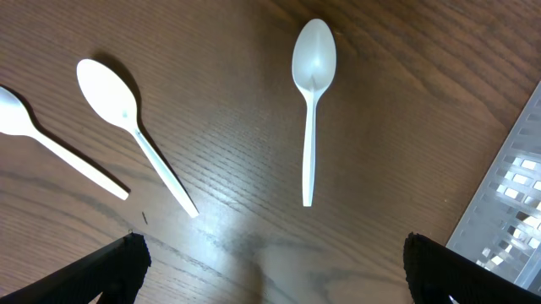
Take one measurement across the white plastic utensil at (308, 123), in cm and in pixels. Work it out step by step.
Actual span ≈ 16.4 cm
Endpoints: (302, 201), (317, 20)
Span in the image = √((317 − 302)² + (201 − 20)²) = 182 px
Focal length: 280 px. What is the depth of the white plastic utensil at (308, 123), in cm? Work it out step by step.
Distance = focal length × actual span ÷ span in the image = 280 × 16.4 ÷ 182 = 25.2 cm
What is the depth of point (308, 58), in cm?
23.5
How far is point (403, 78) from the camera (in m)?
0.248
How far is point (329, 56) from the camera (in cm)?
23.4
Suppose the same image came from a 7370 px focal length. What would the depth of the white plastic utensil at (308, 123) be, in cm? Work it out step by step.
Distance = focal length × actual span ÷ span in the image = 7370 × 16.4 ÷ 182 = 664.1 cm
